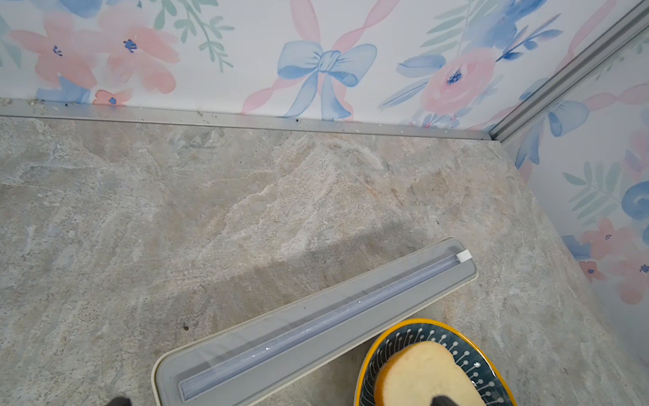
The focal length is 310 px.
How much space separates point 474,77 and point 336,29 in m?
0.312

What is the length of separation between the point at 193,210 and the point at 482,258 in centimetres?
43.0

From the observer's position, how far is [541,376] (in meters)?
0.434

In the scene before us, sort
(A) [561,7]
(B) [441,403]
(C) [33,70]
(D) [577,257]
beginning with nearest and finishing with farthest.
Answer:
(B) [441,403]
(C) [33,70]
(A) [561,7]
(D) [577,257]

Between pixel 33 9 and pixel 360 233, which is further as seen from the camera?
pixel 360 233

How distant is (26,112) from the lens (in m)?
0.280

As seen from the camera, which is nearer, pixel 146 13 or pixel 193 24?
pixel 146 13

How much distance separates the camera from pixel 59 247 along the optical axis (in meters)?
0.233

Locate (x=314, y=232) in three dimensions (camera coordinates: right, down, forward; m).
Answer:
(-0.014, 0.035, 0.370)

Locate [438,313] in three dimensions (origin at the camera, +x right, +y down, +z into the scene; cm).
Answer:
(14.0, 13.1, 39.9)

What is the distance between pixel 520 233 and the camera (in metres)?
0.591

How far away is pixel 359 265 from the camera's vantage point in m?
0.379

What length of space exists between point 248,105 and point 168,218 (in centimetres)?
20.5

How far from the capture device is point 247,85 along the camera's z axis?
40.7cm

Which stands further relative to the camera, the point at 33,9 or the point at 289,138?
the point at 289,138

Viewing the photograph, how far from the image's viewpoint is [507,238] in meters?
0.564

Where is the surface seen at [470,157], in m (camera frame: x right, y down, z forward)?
(0.273, -0.076, 0.645)

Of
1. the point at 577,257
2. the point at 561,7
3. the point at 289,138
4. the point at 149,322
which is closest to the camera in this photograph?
the point at 149,322

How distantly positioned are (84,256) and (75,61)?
191mm

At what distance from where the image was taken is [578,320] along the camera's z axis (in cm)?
54.4

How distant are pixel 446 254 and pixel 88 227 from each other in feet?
1.210

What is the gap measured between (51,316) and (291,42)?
36.1 cm

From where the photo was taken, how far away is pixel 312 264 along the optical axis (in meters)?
0.345
